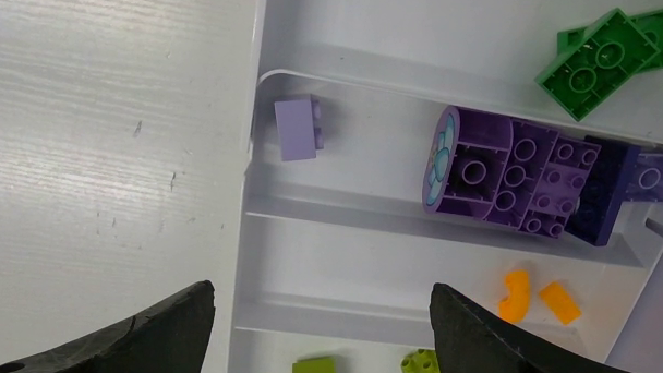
Which way should the small orange lego at x=553, y=295 be pushed to move it toward the nearest side edge of the photo, left or right?
=> right
Suppose a fan blew on the curved orange lego at x=515, y=305 from the side that faces away from the centre of the picture. Which way would it get pushed, left or right?
=> left
If this photo were rotated a quarter turn anticlockwise, which part would the small orange lego at x=553, y=295 end up in, bottom or top?
=> top
